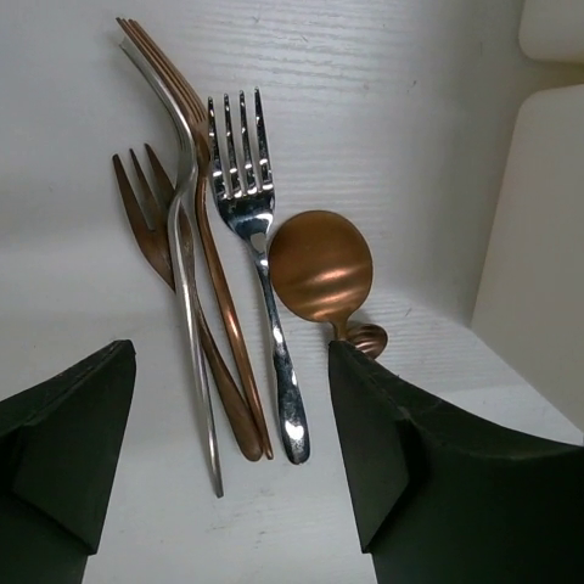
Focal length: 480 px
Prompt: how wide the copper spoon seen at (320, 258) is in cm?
Response: 5.2 centimeters

Prompt: the long copper fork seen at (190, 104) or the copper spoon seen at (320, 258) nearer to camera
Response: the long copper fork

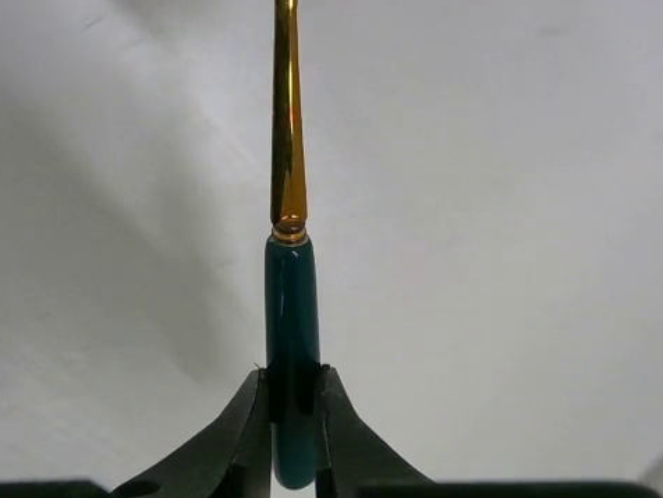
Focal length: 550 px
Prompt: how wide the dark green handle is in cm?
Response: 1.3 centimeters

